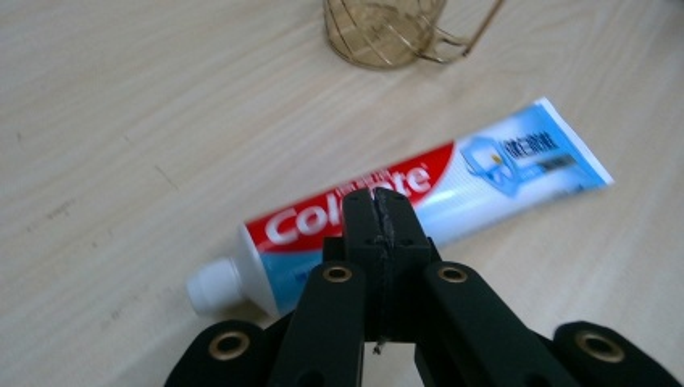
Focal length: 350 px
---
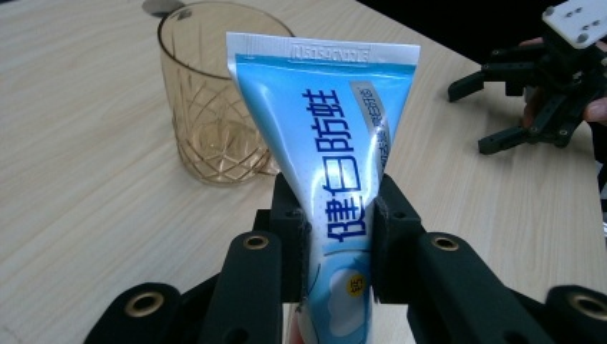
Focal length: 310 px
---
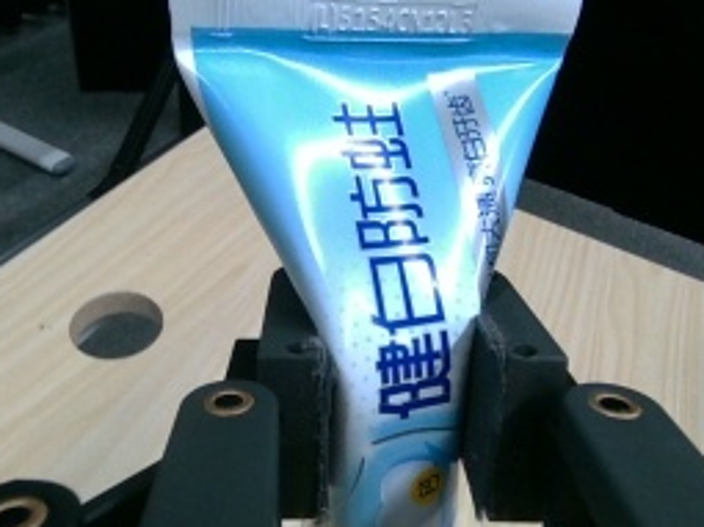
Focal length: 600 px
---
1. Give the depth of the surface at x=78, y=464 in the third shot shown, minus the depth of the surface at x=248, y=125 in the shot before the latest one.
0.079 m
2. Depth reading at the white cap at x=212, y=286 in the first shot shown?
0.133 m
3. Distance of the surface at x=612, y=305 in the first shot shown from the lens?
0.158 m
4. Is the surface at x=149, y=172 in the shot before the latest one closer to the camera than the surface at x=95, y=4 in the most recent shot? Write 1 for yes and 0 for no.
1
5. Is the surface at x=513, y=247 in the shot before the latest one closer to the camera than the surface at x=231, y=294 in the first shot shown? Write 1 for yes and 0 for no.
0
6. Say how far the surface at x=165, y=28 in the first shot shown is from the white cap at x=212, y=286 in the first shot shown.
0.181 m
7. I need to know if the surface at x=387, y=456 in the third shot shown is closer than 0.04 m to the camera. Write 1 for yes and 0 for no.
0
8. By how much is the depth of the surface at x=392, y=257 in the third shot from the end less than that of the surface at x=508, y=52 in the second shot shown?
0.266 m
